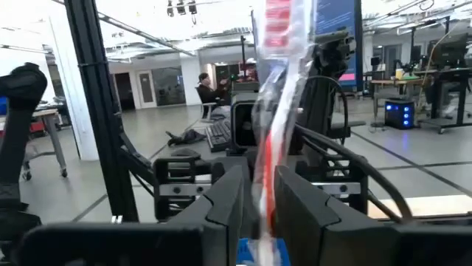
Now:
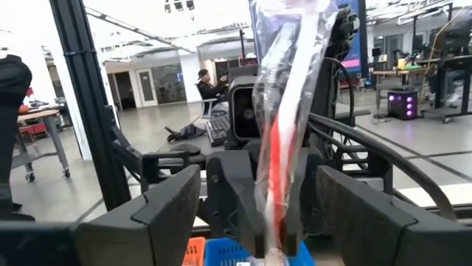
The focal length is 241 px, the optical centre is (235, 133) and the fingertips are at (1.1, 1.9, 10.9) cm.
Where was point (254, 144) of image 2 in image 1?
[251, 151]
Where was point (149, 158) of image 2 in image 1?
[161, 162]
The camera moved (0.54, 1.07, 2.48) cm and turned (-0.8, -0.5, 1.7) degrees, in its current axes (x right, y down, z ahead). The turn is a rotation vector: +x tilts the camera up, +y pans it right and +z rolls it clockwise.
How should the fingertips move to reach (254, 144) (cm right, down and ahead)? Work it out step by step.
In image 1: (251, 151)
Lens distortion: small
Without the rotation = (251, 151) rotated by (0.8, 0.5, -1.7) degrees = (254, 147)
Shift in y = 147 - 144 = 3 px, too small to triangulate
Estimated depth: about 18.5 cm
Right of the camera = (x - centre x) * depth / focal length = (254 - 235) * 18.5 / 241 = 1.5 cm
Down from the camera = (y - centre y) * depth / focal length = (144 - 133) * 18.5 / 241 = 0.8 cm
Offset = (right, down, depth) - fingertips = (1.5, 0.8, 18.5) - (1.1, 1.9, 10.9) = (0.4, -1.1, 7.6) cm
Between the fingers? no
